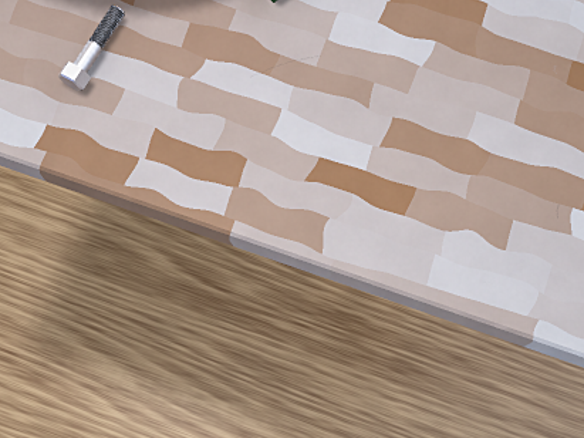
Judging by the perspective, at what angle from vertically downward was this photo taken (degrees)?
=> approx. 15°
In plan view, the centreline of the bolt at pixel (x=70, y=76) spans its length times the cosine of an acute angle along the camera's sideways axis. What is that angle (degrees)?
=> approx. 61°
